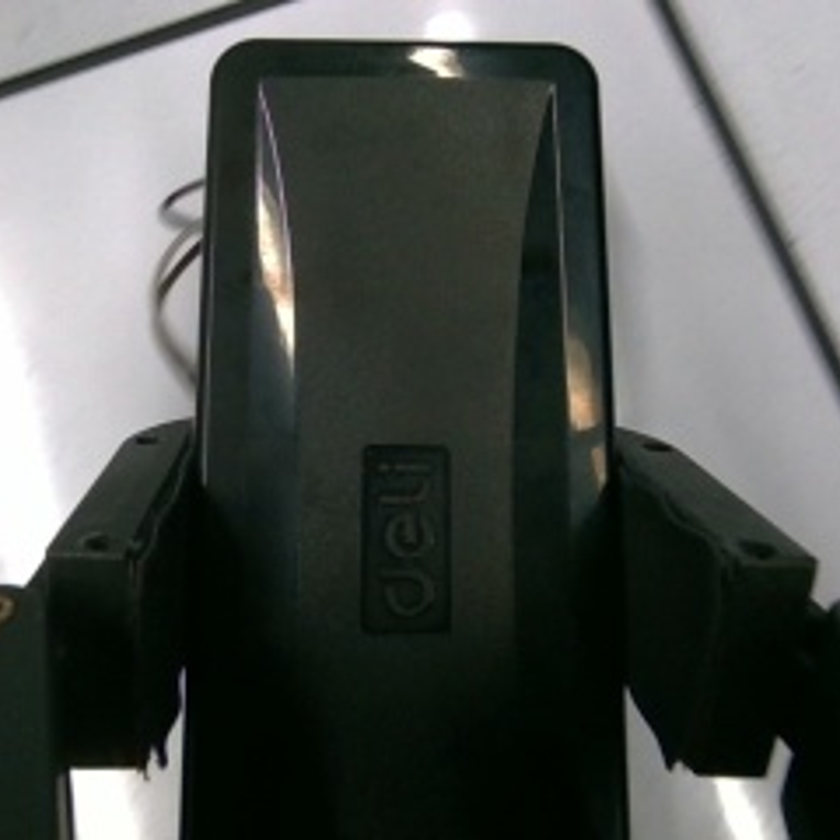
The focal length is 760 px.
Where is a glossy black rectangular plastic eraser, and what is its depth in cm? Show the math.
Pixel: (404, 694)
Opposite edges: (201, 441), (607, 441)
Apparent size = 607 − 201 = 406 px
Real size ≈ 4.3 cm
Depth = focal length × real size ÷ apparent size = 760 × 4.3 ÷ 406 = 8.0 cm
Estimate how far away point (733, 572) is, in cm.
6.1
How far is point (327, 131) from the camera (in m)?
0.084
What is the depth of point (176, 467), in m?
0.081
